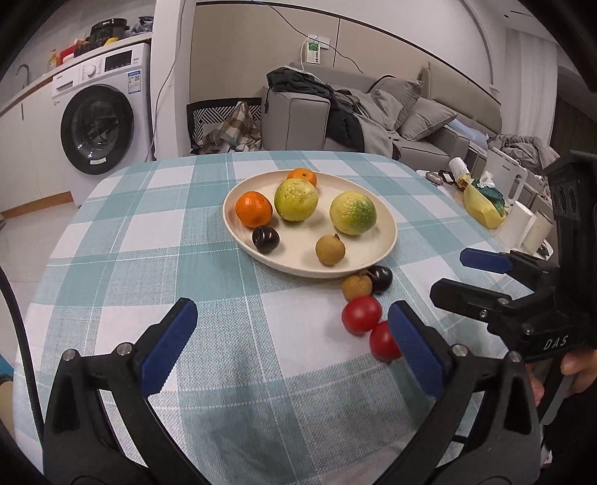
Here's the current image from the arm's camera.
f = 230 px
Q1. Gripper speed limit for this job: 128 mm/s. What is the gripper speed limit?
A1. 128 mm/s

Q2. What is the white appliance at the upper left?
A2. It is a front-loading washing machine.

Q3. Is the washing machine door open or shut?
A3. Shut

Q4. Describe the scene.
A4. A table with a blue and white checked cloth holds a pale plate of round fruits, with more small fruits lying on the cloth beside it. Dark gripper jaws with blue pads reach in from the bottom, and another gripper is at the right. Behind the table are a grey sofa with clothes and cushions on it and a white washing machine.

Q5. Depth check: is point (377, 235) in front of point (172, 56) from the camera's point of view?
A5. yep

Q6. please estimate depth for the checked tabletop located at (149, 260)
A6. 246 mm

Q7. Point (233, 103): how much farther than point (249, 328)?
A7. 1914 mm

